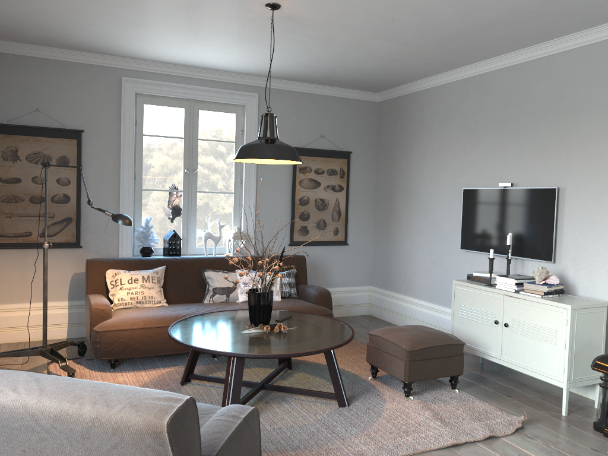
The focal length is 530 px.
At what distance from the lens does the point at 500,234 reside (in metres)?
4.70

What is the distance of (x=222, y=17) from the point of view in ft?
12.8

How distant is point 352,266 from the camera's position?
6491 mm

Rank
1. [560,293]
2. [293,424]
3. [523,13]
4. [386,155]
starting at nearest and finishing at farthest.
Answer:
[293,424]
[523,13]
[560,293]
[386,155]

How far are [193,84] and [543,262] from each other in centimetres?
379

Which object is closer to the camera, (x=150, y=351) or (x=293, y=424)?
(x=293, y=424)

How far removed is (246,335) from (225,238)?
2.40 m

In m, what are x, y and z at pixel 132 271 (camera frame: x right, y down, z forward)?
(-1.53, 0.42, 4.68)

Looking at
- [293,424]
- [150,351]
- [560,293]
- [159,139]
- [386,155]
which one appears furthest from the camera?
[386,155]

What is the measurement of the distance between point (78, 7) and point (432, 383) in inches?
151

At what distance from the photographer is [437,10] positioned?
143 inches

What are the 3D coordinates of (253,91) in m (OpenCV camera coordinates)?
(-0.55, -1.47, 5.81)

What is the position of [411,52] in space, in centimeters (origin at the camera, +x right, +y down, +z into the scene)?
(95, -152, 465)

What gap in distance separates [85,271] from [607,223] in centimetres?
457

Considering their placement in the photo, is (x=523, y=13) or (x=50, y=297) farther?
(x=50, y=297)

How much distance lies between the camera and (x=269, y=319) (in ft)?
12.2

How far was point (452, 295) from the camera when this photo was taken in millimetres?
4552

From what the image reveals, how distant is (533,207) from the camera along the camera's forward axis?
173 inches

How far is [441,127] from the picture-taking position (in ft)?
18.0

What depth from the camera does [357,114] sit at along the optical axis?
6.41 meters

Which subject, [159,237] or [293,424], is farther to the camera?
[159,237]

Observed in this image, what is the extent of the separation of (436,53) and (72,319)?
13.8ft

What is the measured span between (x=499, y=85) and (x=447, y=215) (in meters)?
1.35
